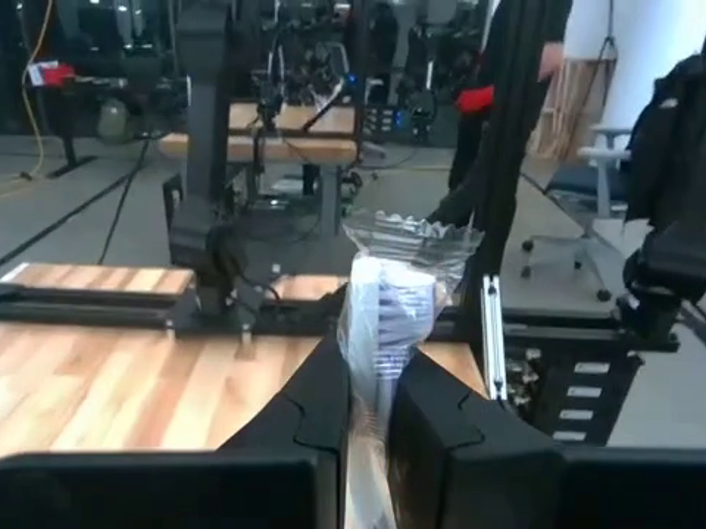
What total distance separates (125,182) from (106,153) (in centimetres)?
115.5

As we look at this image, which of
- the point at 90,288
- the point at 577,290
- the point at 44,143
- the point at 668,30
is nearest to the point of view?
the point at 90,288

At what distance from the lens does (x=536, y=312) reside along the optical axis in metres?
0.719

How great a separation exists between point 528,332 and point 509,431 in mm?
652

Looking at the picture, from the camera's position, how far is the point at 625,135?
284.6 centimetres

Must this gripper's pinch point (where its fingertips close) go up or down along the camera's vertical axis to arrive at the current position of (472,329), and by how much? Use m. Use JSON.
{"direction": "down", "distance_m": 0.070}

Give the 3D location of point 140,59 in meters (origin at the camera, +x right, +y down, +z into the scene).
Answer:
(-1.820, -1.756, 3.947)

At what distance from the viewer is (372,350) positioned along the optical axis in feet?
0.300

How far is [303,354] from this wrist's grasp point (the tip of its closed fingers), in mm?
536

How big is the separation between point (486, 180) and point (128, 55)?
4347 mm

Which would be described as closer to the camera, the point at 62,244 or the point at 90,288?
the point at 90,288

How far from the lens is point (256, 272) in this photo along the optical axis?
769 mm

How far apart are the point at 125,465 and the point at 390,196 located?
12.185 feet

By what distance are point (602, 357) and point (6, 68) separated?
220.80 inches

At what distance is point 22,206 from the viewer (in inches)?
131.26

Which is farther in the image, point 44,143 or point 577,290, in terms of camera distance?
point 44,143

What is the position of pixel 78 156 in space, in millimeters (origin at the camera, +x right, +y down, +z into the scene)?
(-2764, -1090, 4598)

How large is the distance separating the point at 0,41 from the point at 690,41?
5858 millimetres

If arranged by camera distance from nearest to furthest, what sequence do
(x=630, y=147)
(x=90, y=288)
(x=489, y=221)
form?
(x=489, y=221)
(x=90, y=288)
(x=630, y=147)

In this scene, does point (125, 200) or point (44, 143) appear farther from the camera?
point (44, 143)

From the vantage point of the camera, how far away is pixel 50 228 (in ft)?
9.713

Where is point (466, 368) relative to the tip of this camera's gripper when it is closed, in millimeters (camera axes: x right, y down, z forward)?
(144, 114, 517)

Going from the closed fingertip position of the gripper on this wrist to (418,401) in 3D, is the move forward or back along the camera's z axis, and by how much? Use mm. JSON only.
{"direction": "back", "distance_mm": 33}

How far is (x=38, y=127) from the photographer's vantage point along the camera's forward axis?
14.762ft

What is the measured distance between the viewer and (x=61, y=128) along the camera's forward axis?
441.9cm

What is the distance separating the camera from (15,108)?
4533 mm

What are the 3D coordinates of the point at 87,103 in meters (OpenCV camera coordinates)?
(-2.742, -1.664, 4.718)
